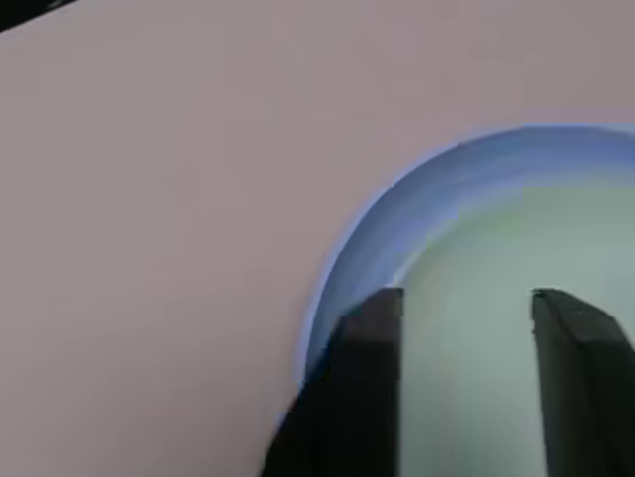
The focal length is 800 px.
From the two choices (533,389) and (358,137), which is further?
(358,137)

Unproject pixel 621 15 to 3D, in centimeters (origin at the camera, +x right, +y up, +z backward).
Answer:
(12.6, 9.2, -31.4)

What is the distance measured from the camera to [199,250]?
0.722 ft

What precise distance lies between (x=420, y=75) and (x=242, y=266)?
101 mm

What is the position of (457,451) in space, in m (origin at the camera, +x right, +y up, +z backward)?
(0.034, -0.052, -0.191)

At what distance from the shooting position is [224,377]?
20.1 centimetres

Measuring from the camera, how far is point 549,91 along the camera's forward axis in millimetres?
279

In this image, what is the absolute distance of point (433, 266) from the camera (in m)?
0.216

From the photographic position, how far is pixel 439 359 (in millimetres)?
203

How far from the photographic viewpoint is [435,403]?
0.196 metres

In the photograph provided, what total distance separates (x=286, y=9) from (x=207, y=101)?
54 millimetres

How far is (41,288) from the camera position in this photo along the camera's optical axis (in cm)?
20.7

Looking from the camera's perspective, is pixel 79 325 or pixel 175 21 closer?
pixel 79 325

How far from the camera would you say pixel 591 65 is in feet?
0.959

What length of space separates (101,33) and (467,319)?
0.486 feet

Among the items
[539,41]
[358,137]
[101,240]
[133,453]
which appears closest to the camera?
[133,453]

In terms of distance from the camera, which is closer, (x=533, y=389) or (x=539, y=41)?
(x=533, y=389)

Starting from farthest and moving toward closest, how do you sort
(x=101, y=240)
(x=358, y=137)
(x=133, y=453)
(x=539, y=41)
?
(x=539, y=41) > (x=358, y=137) > (x=101, y=240) > (x=133, y=453)

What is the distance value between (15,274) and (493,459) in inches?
5.06

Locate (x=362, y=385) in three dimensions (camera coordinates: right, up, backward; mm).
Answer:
(6, -18, -99)

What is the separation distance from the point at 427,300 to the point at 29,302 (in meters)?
0.101

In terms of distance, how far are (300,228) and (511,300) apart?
6.3 centimetres

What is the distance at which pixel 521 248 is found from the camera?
0.225m
